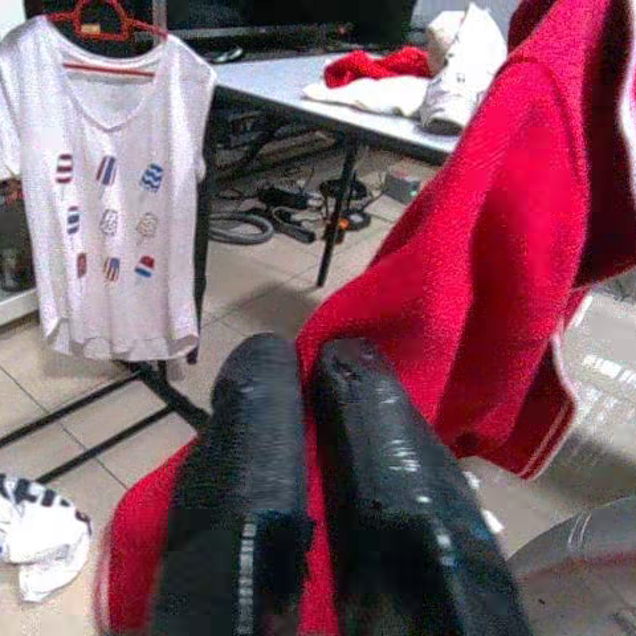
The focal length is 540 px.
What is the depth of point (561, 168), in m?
0.102
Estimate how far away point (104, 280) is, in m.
0.999
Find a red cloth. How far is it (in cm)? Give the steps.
Pixel: (357, 65)
Opposite edges: (324, 71), (427, 61)
Size in pixels = √((427 − 324)² + (71 − 61)²) = 103 px
True size ≈ 18.3 cm
Depth = focal length × true size ÷ size in pixels = 540 × 18.3 ÷ 103 = 95.9 cm
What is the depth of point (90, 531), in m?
0.961
